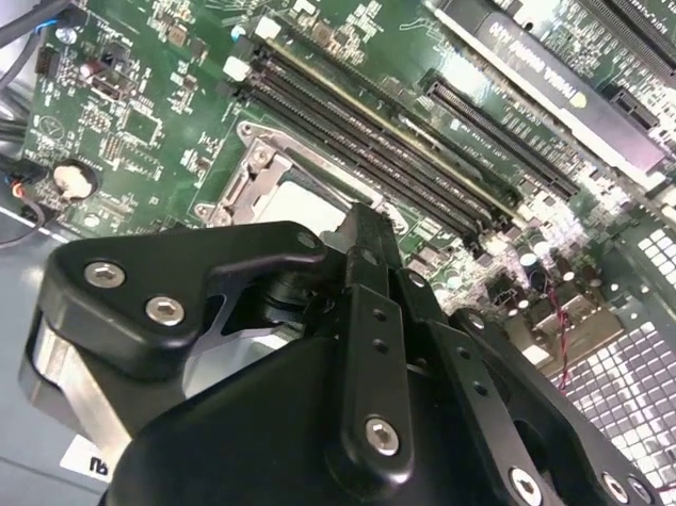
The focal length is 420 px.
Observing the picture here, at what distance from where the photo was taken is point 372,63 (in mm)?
185

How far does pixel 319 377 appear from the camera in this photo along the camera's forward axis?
78 mm

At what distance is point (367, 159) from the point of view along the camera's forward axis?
0.692ft

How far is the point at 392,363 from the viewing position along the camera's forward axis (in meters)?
0.079

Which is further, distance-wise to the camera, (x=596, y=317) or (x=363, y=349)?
(x=596, y=317)

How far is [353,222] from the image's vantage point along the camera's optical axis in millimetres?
146

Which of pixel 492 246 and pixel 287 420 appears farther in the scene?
pixel 492 246

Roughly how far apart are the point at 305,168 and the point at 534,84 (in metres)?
0.120

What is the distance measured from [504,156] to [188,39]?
15.7 cm

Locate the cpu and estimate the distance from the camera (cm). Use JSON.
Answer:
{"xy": [309, 207], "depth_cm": 22.2}

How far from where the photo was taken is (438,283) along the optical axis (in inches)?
9.97

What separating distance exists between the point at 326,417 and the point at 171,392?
1.03 inches

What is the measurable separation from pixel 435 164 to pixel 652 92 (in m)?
0.097

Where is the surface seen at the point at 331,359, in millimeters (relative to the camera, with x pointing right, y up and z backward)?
(-1, -21, -83)

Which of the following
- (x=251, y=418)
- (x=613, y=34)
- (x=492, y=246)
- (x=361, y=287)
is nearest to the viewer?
(x=251, y=418)

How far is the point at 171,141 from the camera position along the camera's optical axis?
216 millimetres

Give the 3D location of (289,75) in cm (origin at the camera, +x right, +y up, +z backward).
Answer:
(-2.2, 8.0, -18.9)

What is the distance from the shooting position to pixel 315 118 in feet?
0.660
